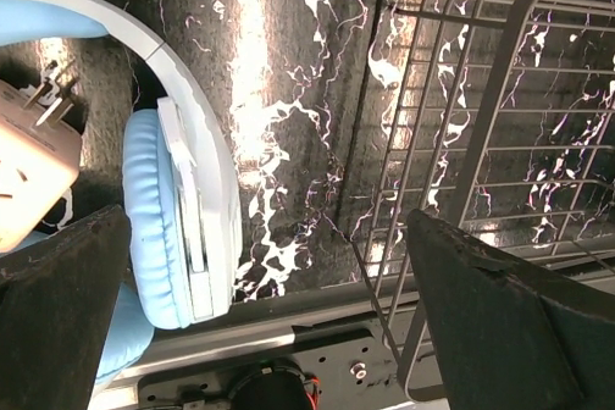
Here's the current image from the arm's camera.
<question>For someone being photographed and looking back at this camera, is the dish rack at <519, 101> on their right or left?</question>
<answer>Left.</answer>
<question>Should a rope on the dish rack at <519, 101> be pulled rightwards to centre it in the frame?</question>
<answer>No.</answer>
